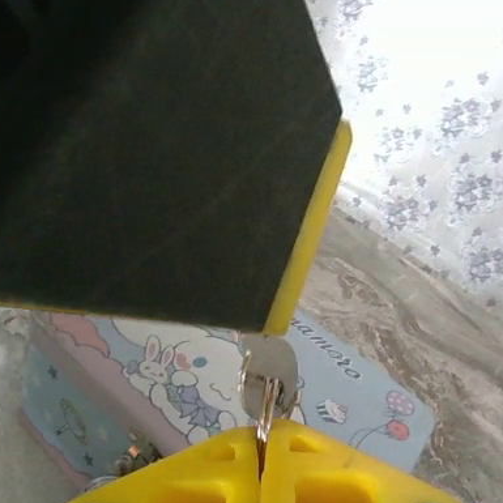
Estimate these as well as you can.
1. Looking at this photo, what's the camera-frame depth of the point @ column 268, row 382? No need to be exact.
Approx. 10 centimeters.
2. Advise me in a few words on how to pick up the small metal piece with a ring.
Pinch it gently by the ring.
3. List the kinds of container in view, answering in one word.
Case
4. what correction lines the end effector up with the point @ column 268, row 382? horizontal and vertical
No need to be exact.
Right by 0 centimeters, up by 1 centimeter.
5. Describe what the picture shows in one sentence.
A yellow and black gripper is close to a small silver metal piece on a ring, with a pastel cartoon case on a marbled surface and white floral fabric behind.
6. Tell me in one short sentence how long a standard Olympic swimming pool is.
An Olympic swimming pool is 50 metres long.
